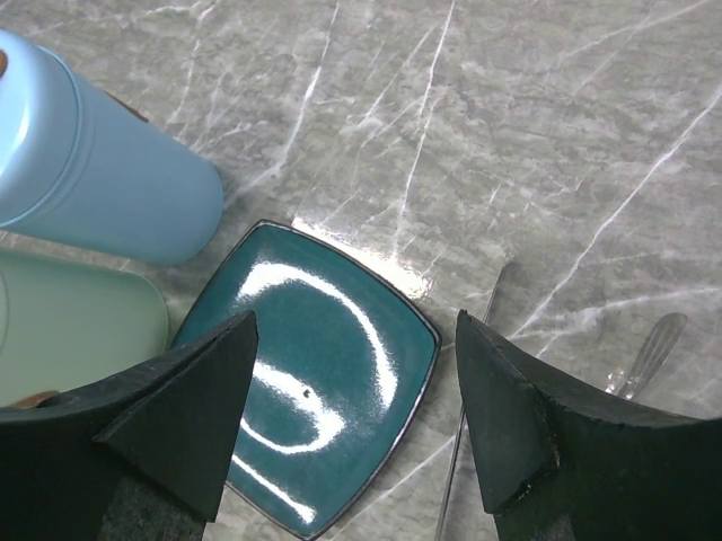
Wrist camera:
The plate located at (x=316, y=372) lies to the gripper's left.
I need to move sideways to line up with the blue round tub located at (x=90, y=169), and the move is 157 millimetres to the left.
Moving straight along its axis, the tool tip reaches the level of the blue round tub located at (x=90, y=169) after 123 millimetres.
Along the tool axis, the plate located at (x=316, y=372) sits beyond the tool tip by 65 millimetres.
